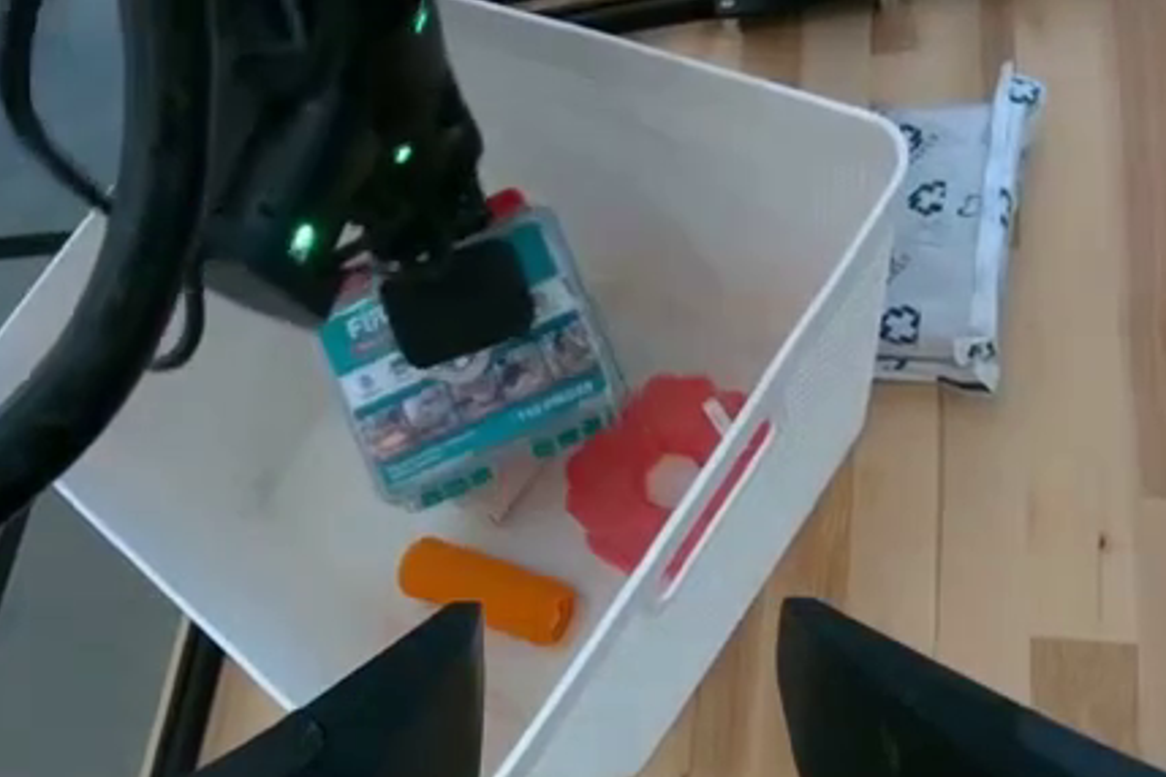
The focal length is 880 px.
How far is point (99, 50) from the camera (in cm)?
252.2
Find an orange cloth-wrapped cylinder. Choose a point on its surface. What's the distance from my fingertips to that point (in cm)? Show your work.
Where the fingertips would meet: pixel (640, 639), depth ≈ 11.0 cm
Orange cloth-wrapped cylinder: pixel (452, 574), depth ≈ 52.4 cm
Forward = object depth - fingertip depth = 52.4 - 11.0 = 41.4 cm
Right of the fingertips ≈ -7.3 cm
Down from the fingertips ≈ 3.4 cm
Distance = √(forward² + right² + down²) = √(41.4² + (-7.3)² + 3.4²) = 42.2 cm
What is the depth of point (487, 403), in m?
0.403
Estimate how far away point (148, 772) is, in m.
0.564
